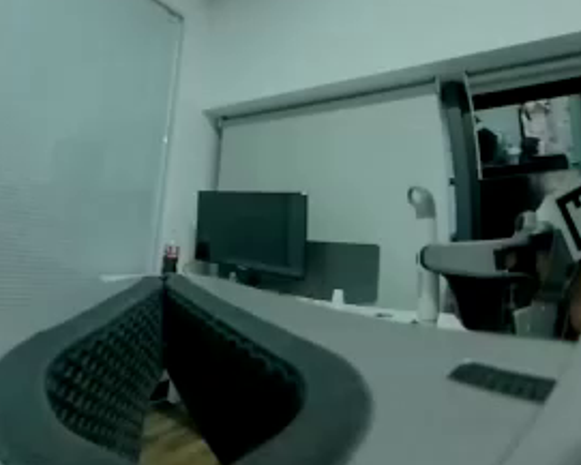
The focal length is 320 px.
Need to know how much deeper the spot at x=209, y=140 is than the spot at x=101, y=200. A rough figure will do.
65 centimeters
Measure how far the spot at x=213, y=174 and the spot at x=209, y=140 are from each other. A rough figure will do.
23 centimeters
How far away does the spot at x=26, y=65 sit from the point where this was shot? A rough figure will do.
87 centimeters
What's the depth of the spot at x=103, y=129 in this frame? A rough figure will do.
128 centimeters
i need the depth for the spot at x=213, y=174
A rough figure will do.
203 centimeters
What's the depth to the spot at x=127, y=264? A rough figure will do.
151 centimeters
What distance is the spot at x=16, y=58 from the camera at? A rough figure will do.
82 centimeters
